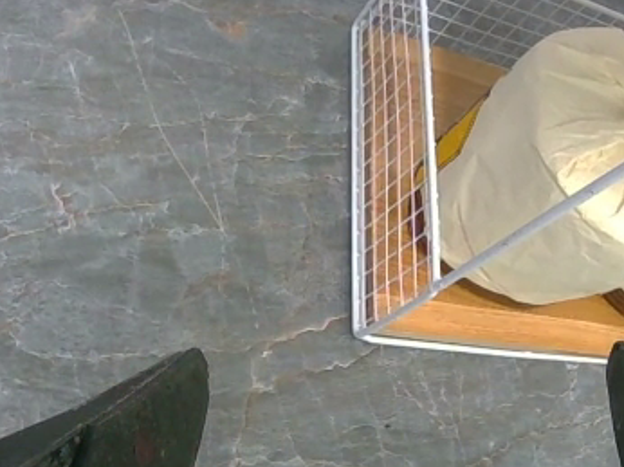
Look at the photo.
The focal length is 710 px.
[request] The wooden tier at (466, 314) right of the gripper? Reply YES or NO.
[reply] YES.
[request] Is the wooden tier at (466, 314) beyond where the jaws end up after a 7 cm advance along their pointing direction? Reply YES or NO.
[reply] YES.
